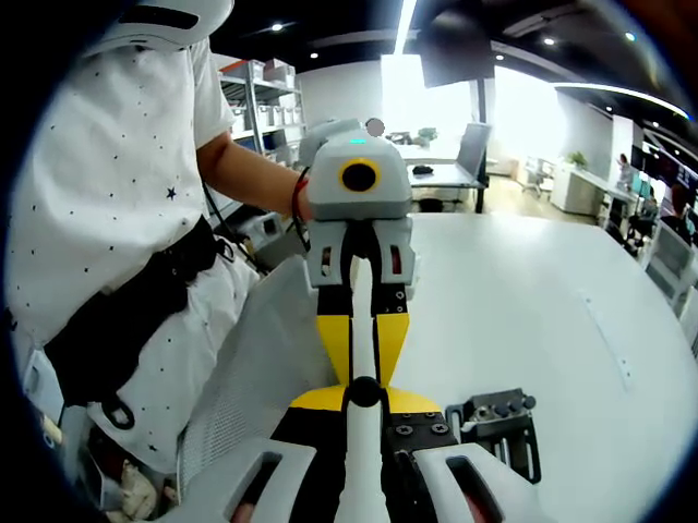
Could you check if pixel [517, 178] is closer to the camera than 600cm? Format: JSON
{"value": true}

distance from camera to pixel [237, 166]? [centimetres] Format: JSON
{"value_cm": 27.7}

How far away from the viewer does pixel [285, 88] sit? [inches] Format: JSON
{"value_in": 80.3}

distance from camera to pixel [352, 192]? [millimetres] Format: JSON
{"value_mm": 152}

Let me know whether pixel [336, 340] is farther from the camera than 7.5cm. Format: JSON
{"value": true}

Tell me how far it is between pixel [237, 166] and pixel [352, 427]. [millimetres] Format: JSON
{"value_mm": 411}

